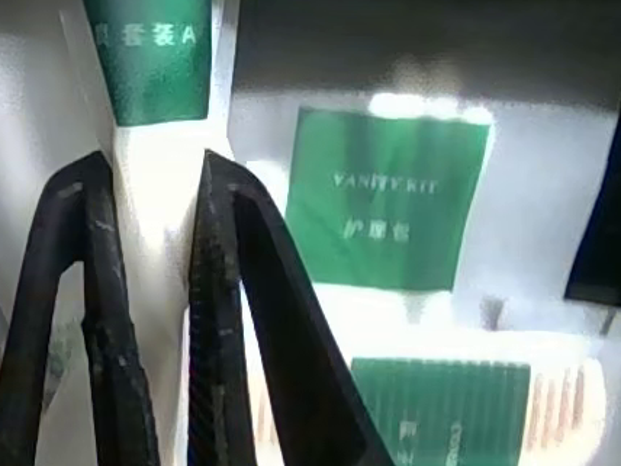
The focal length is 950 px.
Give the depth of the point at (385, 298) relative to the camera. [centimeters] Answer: 15.9 cm.
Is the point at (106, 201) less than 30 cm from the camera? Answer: Yes.
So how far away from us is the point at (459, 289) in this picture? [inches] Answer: 6.4 in.
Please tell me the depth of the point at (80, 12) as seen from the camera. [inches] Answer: 4.9 in.
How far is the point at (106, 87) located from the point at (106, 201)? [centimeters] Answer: 1.5 cm.
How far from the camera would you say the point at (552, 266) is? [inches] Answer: 6.5 in.
